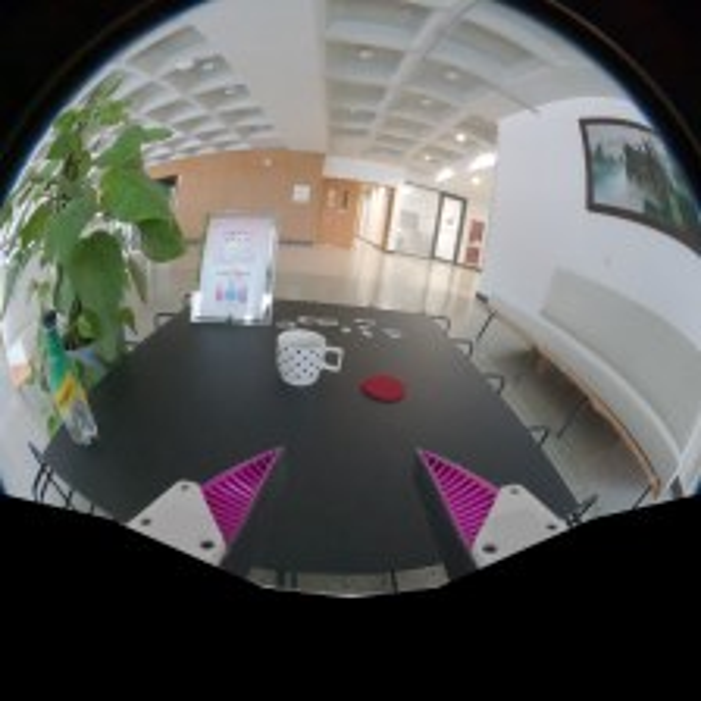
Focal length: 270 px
Between the spot at (524, 201) and the spot at (280, 189), the more distant from the lens is the spot at (280, 189).
Of the spot at (170, 377) and the spot at (320, 179), the lower depth value goes to the spot at (170, 377).
Going straight from the spot at (524, 201) to the spot at (148, 442) covers 12.0ft.
The spot at (148, 442) appears at a camera distance of 1.0ft.
From the look of it, the spot at (505, 195) is 9.0ft from the camera.
The spot at (373, 126) sits 13.4ft from the camera.
As the crow flies, the spot at (280, 189) to the spot at (373, 126) is 11.2ft.
